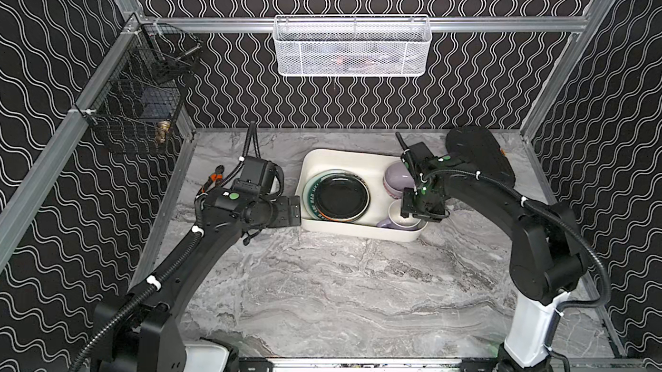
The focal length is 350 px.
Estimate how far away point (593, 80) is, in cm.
94.2
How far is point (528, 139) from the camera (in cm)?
126.9
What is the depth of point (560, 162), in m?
1.077
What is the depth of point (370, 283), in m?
0.899
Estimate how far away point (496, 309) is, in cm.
85.7
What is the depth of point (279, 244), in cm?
96.1
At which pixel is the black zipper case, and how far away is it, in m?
(485, 144), 1.110 m
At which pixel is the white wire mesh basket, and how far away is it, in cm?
(395, 49), 96.3 cm
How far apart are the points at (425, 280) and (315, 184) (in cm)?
40.2
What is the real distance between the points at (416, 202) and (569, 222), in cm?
34.1
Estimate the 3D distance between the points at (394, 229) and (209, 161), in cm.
63.9
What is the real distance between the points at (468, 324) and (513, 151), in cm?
60.6
